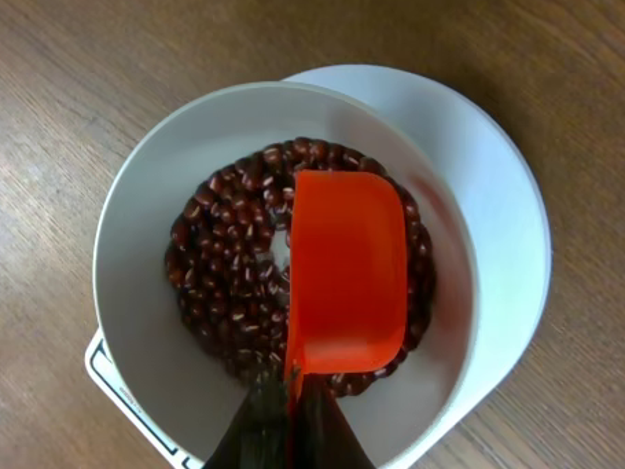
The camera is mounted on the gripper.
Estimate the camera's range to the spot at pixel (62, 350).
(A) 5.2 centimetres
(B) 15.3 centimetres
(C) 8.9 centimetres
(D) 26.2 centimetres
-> (D)
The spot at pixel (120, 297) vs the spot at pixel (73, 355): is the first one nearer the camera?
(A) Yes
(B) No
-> (A)
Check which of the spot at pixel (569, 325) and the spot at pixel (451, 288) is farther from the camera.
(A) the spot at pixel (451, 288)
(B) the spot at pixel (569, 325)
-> (B)
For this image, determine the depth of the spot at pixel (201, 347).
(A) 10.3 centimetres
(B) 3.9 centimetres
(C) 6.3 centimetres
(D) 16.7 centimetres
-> (D)
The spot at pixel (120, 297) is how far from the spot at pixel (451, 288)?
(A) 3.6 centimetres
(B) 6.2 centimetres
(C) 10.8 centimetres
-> (C)
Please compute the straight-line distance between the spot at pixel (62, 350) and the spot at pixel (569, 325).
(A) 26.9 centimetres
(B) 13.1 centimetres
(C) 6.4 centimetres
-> (A)
